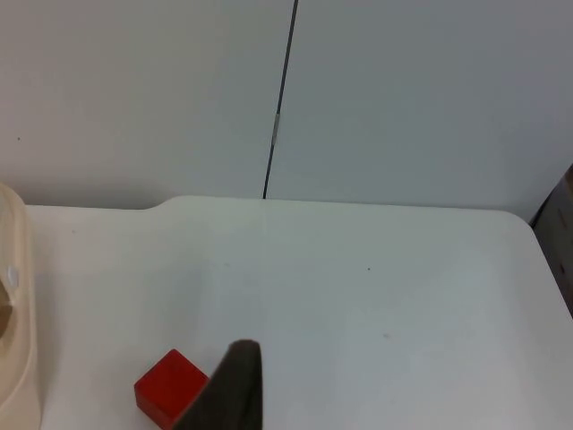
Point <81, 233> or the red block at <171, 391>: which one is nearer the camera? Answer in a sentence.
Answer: Out of point <81, 233> and the red block at <171, 391>, closest to the camera is the red block at <171, 391>.
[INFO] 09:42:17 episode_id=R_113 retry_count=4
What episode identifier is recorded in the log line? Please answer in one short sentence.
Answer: The recorded episode identifier is R_113.
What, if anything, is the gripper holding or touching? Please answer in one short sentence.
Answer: The dark gripper finger appears to be beside or touching a red block.
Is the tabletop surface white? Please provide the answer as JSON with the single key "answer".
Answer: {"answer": "yes"}
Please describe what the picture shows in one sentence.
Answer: The picture shows a red block on a white tabletop next to a blurred dark gripper finger, with a plain grey-white wall behind and part of a cream-coloured object at the left edge.
